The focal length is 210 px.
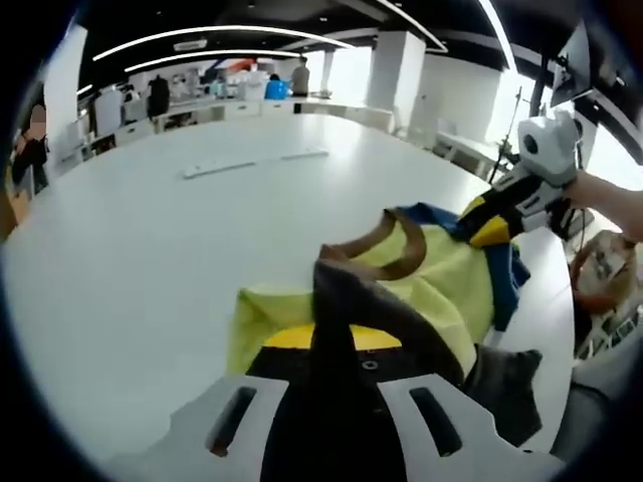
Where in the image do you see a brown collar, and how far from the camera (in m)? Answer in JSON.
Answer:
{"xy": [402, 250], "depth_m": 0.198}

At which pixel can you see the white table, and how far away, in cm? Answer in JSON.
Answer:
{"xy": [151, 241], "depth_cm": 16.2}

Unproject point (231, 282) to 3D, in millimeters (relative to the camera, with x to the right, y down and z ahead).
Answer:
(-75, 35, 147)

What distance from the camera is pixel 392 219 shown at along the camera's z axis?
0.245m

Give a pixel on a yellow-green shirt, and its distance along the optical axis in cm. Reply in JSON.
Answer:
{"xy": [443, 286], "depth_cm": 14.4}

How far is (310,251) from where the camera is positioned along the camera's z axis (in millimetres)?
186

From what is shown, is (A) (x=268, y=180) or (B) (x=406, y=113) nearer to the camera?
(A) (x=268, y=180)

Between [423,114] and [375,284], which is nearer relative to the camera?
[375,284]

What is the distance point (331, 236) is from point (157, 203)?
0.774 feet

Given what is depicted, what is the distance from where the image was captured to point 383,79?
3344mm

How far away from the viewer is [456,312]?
0.110 m

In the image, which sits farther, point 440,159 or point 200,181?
point 440,159

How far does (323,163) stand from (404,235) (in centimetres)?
22.1

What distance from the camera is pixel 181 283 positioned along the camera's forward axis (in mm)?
136

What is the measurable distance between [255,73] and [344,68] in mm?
3801

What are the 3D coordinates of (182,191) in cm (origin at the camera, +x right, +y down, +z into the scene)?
(-20.8, -6.3, 24.2)

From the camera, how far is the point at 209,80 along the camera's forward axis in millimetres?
3554

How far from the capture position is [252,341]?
0.367 feet

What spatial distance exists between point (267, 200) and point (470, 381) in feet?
0.850

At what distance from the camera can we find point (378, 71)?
334.6 cm
